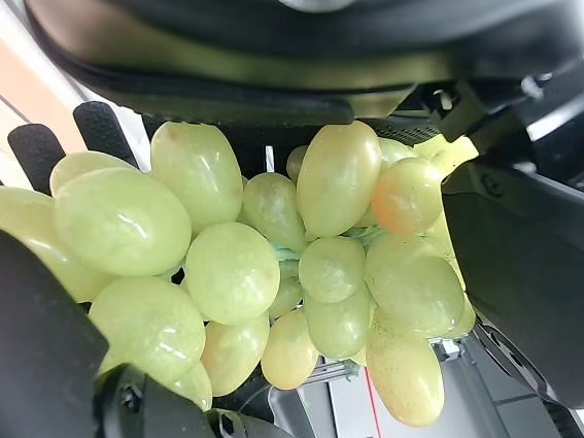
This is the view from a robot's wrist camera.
Judging by eye, pixel column 245, row 324 is 10 cm from the camera.
The depth of pixel column 94, row 240 is 7 cm.
The z-distance from the camera to pixel column 34, row 132 is 15 cm.
Between pixel column 217, row 340 and pixel column 256, row 115, the one that comes first in depth is pixel column 256, row 115.
From the viewpoint of this photo, pixel column 122, row 59 is 5 cm away.
Pixel column 162, row 145 appears at a camera distance of 8 cm.
